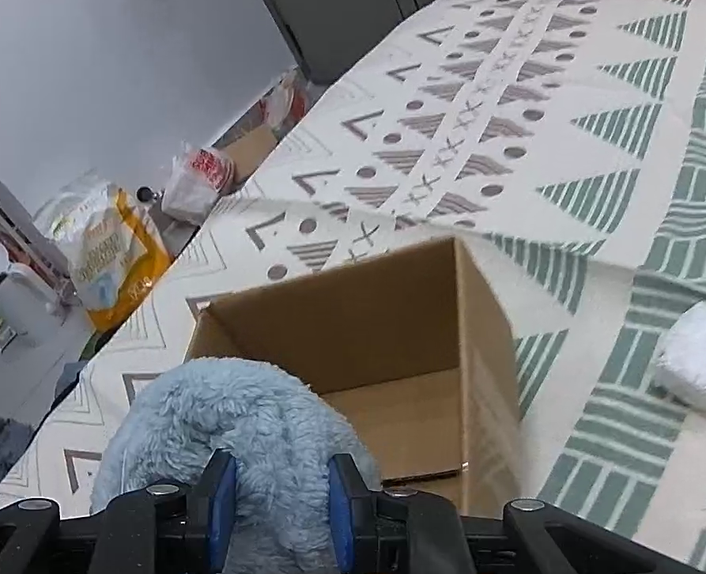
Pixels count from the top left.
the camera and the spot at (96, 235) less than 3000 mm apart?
Yes
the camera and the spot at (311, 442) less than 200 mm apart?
Yes
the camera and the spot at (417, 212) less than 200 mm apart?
No
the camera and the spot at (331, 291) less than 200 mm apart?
No
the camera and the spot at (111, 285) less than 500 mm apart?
No
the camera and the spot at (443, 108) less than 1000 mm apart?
Yes
